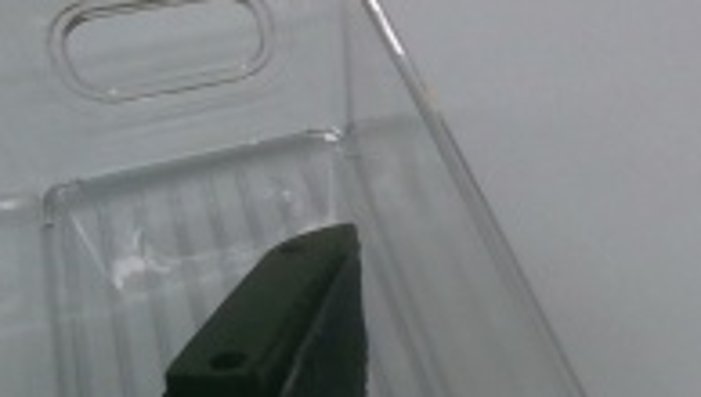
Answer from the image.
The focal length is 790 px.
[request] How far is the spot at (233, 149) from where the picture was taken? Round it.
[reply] 27 cm
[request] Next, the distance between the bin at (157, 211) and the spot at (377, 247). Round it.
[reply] 7 cm
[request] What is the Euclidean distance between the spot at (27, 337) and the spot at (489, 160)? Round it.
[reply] 14 cm
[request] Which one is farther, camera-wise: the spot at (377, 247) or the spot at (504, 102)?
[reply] the spot at (504, 102)
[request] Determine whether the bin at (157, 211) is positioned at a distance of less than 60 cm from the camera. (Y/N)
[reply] Y
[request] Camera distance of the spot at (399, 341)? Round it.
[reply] 22 cm
